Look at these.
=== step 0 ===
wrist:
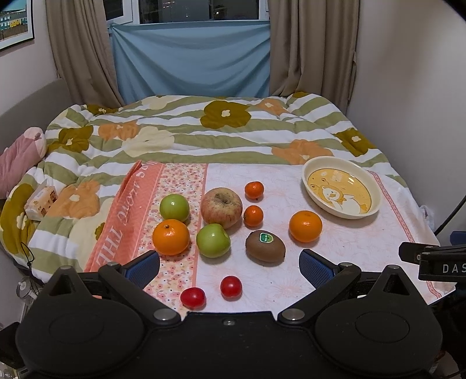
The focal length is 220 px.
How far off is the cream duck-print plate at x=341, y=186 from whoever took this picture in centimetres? 46.1
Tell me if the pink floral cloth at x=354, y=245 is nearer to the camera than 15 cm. no
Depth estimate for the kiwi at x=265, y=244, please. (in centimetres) 32.2
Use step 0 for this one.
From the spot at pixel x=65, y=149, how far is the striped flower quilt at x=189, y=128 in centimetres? 62.9
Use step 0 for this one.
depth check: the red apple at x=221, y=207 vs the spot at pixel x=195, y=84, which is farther spot at pixel x=195, y=84
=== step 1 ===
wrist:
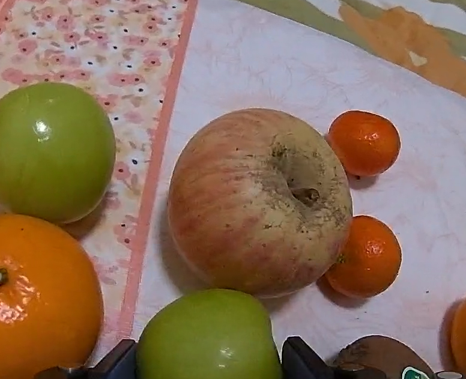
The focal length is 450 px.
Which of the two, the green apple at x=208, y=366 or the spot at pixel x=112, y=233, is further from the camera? spot at pixel x=112, y=233
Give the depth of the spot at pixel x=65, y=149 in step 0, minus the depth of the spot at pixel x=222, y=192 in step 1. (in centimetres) 64.9
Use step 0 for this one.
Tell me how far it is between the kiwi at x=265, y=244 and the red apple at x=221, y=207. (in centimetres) 9.0
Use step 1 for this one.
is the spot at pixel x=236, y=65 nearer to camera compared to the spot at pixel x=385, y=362 no
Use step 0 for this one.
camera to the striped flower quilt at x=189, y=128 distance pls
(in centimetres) 100.1
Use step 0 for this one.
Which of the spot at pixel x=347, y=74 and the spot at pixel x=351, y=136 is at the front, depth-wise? spot at pixel x=351, y=136
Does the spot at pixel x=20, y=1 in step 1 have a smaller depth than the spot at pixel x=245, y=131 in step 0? yes
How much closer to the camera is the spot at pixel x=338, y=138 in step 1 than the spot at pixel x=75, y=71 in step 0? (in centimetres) 81.6
